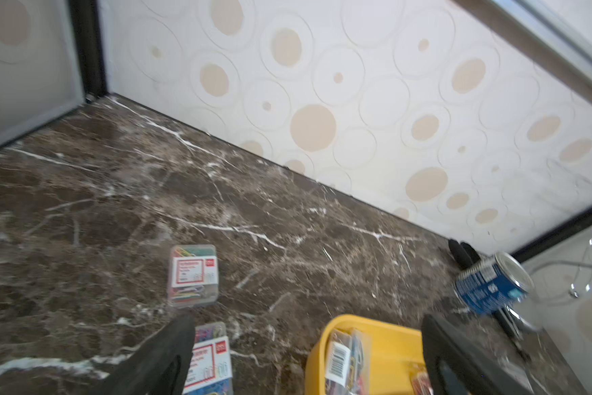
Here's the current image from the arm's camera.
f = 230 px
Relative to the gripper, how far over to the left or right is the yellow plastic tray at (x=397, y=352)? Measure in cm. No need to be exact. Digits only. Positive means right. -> 13
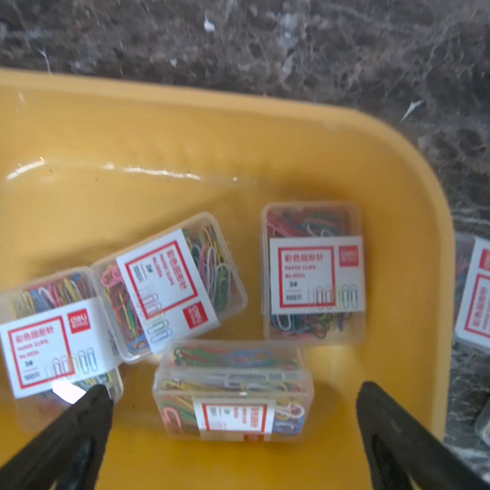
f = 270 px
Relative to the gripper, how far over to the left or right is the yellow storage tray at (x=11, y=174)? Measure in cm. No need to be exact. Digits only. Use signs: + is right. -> -14
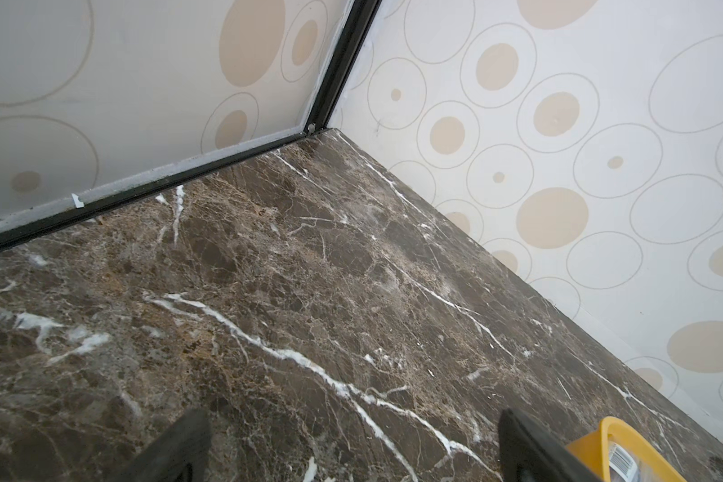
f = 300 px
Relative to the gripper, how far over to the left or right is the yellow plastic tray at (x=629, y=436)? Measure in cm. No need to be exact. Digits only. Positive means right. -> 24
